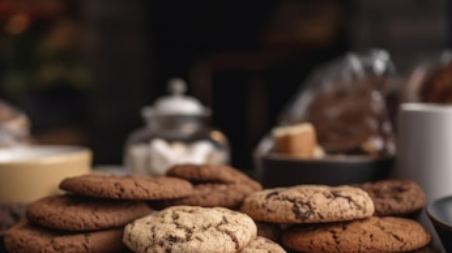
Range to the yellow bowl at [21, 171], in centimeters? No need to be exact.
around 90 cm
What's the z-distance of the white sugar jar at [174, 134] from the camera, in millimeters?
around 997 mm
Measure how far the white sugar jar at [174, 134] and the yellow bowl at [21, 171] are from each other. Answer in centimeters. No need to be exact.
around 15 cm
